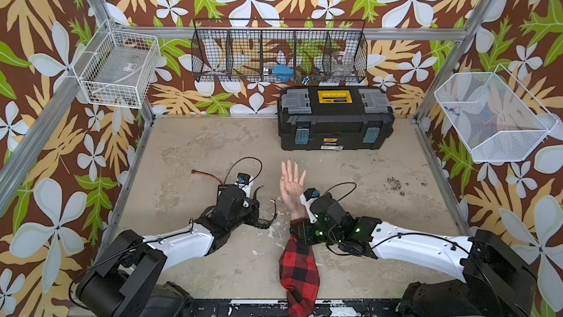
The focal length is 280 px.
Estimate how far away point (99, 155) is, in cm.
91.3
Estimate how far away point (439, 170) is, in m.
1.118
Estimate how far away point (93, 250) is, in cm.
88.7
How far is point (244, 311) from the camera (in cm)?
77.2
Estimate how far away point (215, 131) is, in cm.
119.0
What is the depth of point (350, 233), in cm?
63.5
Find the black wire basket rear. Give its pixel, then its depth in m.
(245, 51), 0.996 m
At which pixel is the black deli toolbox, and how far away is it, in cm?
(311, 117), 98.6 cm
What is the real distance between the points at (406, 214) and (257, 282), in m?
0.538
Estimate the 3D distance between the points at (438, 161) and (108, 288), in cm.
117.8
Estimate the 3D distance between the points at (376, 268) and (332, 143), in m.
0.448
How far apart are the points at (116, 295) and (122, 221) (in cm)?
56.9
